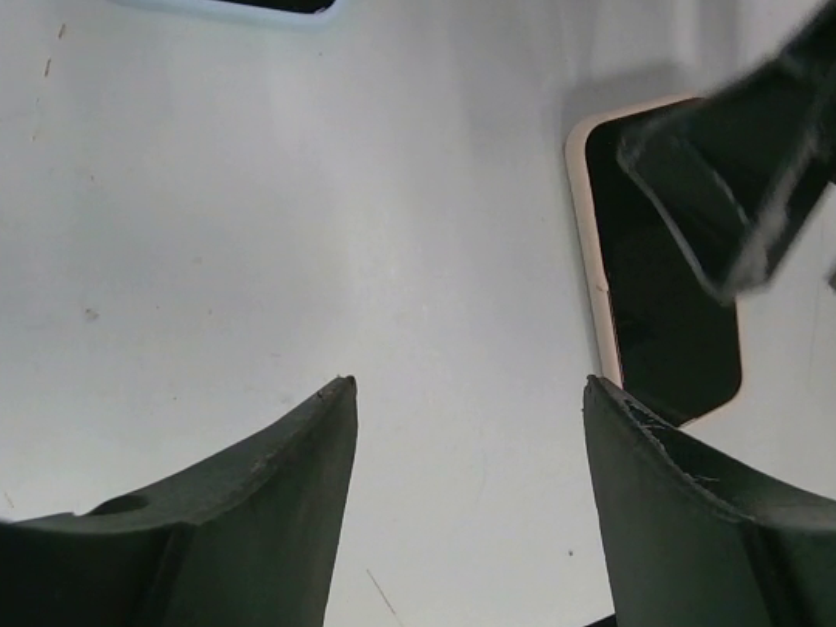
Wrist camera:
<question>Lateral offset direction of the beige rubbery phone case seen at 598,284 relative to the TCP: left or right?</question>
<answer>Right.</answer>
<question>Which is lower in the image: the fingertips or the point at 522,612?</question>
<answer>The point at 522,612.</answer>
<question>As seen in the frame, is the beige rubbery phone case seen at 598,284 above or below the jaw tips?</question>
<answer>Above.</answer>
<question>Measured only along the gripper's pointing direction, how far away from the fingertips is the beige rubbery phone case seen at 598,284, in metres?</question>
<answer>Roughly 0.091 metres.</answer>
